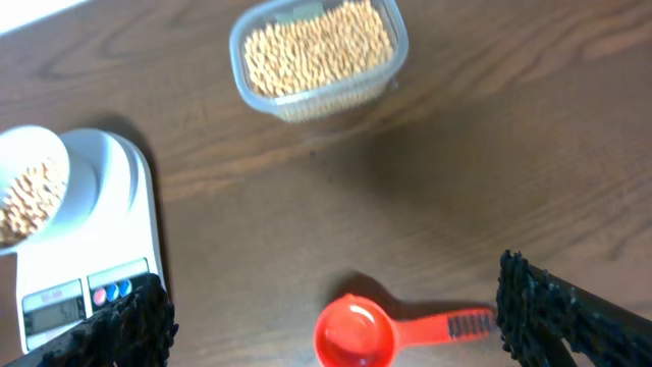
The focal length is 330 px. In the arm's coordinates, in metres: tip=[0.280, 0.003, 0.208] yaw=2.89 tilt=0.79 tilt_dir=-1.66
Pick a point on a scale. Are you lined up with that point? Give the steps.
Scale: at (83, 268)
Going straight down, the gripper lands at: (360, 303)
Offset right in the image: about -0.276 m
Offset up in the image: about 0.030 m
Image right, in the arm's axes = (cos(yaw), sin(yaw)) = (cos(2.89), sin(2.89)) = (-0.969, 0.249)
Image up, in the arm's axes = (-sin(yaw), cos(yaw)) = (-0.249, -0.969)
Move = offset right * image right + offset up * image up = -0.276 * (-0.969, 0.249) + 0.030 * (-0.249, -0.969) = (0.260, -0.098) m
New position = tip + move = (0.280, 0.003) + (0.260, -0.098) = (0.540, -0.095) m
Length of the move = sqrt(0.260^2 + (-0.098)^2) = 0.278 m
Lined up (within 0.02 m)? 0.278 >= 0.02, so no
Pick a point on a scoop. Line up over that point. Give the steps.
Scoop: at (361, 337)
Going straight down, the gripper lands at: (360, 303)
Offset right in the image: about -0.001 m
Offset up in the image: about -0.027 m
Image right, in the arm's axes = (cos(yaw), sin(yaw)) = (cos(2.89), sin(2.89)) = (-0.969, 0.249)
Image up, in the arm's axes = (-sin(yaw), cos(yaw)) = (-0.249, -0.969)
Move = offset right * image right + offset up * image up = -0.001 * (-0.969, 0.249) + (-0.027) * (-0.249, -0.969) = (0.008, 0.026) m
New position = tip + move = (0.280, 0.003) + (0.008, 0.026) = (0.288, 0.029) m
Length of the move = sqrt(0.008^2 + 0.026^2) = 0.027 m
Lined up to begin with (within 0.02 m)? 0.027 >= 0.02, so no
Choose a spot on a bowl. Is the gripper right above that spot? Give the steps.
Bowl: at (33, 146)
Going straight down, the gripper lands at: (360, 303)
Offset right in the image: about -0.319 m
Offset up in the image: about 0.145 m
Image right, in the arm's axes = (cos(yaw), sin(yaw)) = (cos(2.89), sin(2.89)) = (-0.969, 0.249)
Image up, in the arm's axes = (-sin(yaw), cos(yaw)) = (-0.249, -0.969)
Move = offset right * image right + offset up * image up = -0.319 * (-0.969, 0.249) + 0.145 * (-0.249, -0.969) = (0.273, -0.220) m
New position = tip + move = (0.280, 0.003) + (0.273, -0.220) = (0.553, -0.217) m
Length of the move = sqrt(0.273^2 + (-0.220)^2) = 0.351 m
Lined up (within 0.02 m)? 0.351 >= 0.02, so no
